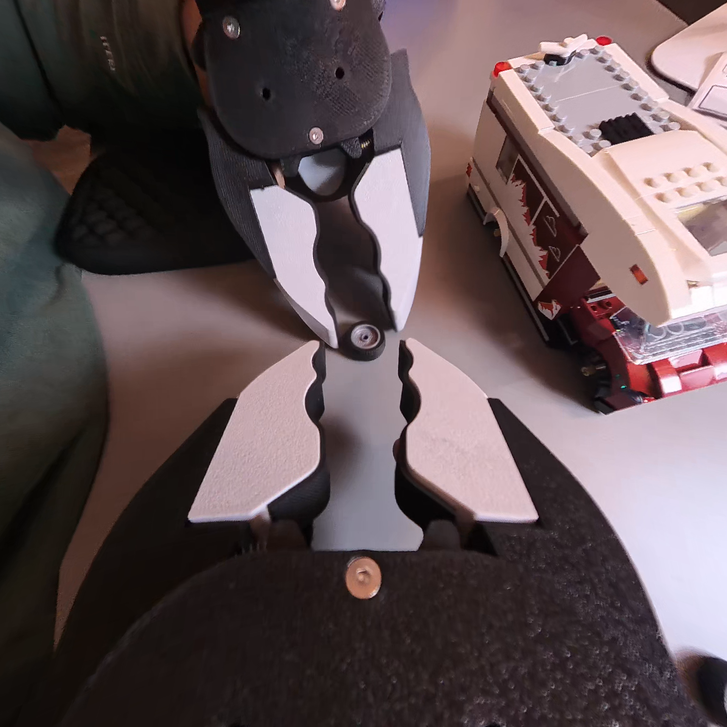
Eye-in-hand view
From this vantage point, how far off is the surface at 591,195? I'd estimate 12.7 cm.
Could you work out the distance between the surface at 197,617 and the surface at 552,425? My estimate is 17.9 cm.
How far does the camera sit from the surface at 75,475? I'd estimate 17.1 cm.
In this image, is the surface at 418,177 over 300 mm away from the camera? no
